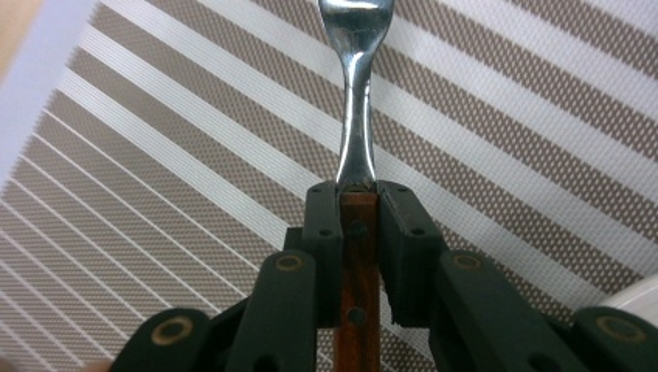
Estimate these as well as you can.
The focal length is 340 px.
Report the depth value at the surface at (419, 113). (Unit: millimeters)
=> 129 millimeters or so.
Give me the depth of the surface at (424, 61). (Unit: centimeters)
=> That's 13 centimeters.
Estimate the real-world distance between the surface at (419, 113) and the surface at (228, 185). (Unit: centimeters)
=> About 8 centimeters.
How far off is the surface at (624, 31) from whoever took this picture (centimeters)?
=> The camera is 12 centimeters from the surface at (624, 31).
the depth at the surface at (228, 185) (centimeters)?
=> It's about 14 centimeters away.
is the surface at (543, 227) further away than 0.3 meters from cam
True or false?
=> False
